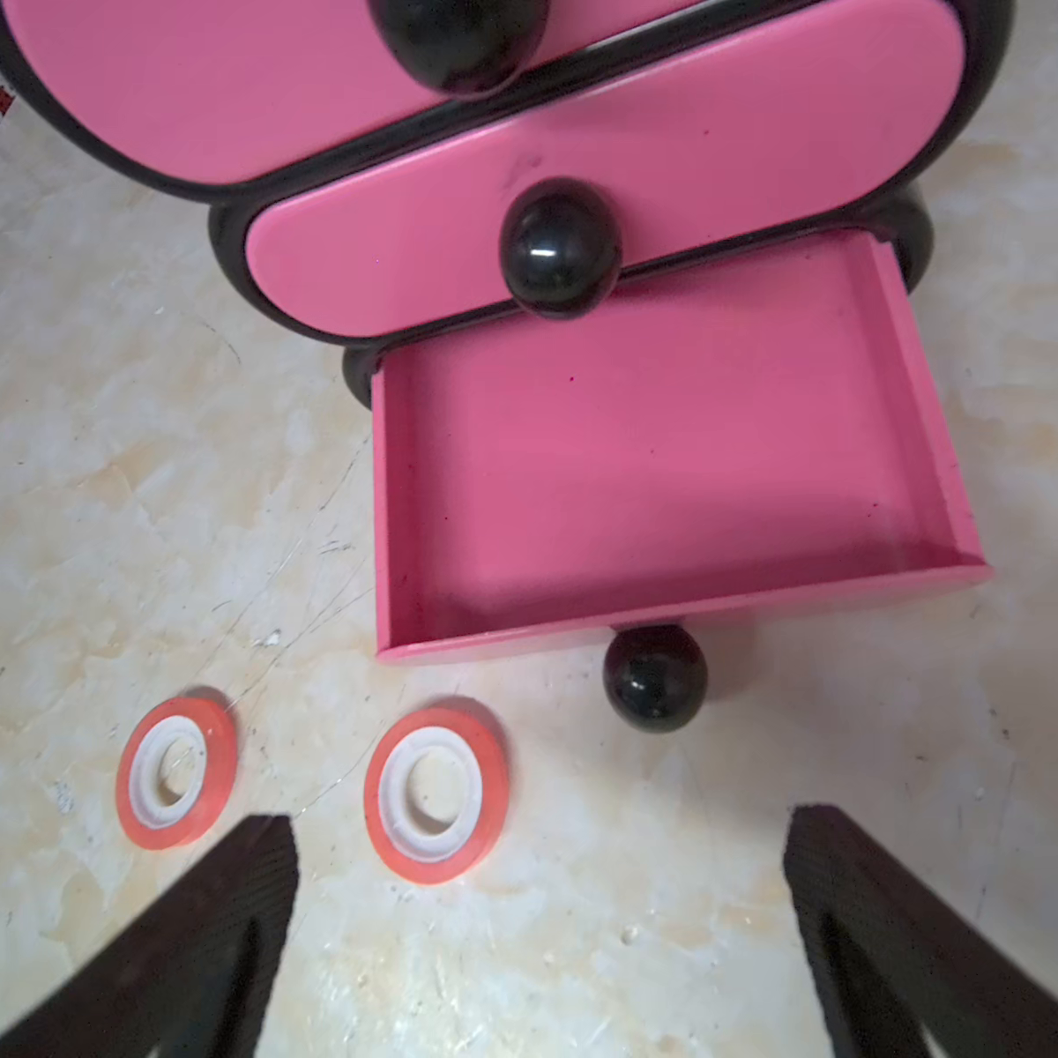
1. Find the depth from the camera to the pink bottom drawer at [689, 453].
209 millimetres.
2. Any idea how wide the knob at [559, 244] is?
29 millimetres.
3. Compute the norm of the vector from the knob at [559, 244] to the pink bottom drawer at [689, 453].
95 millimetres.
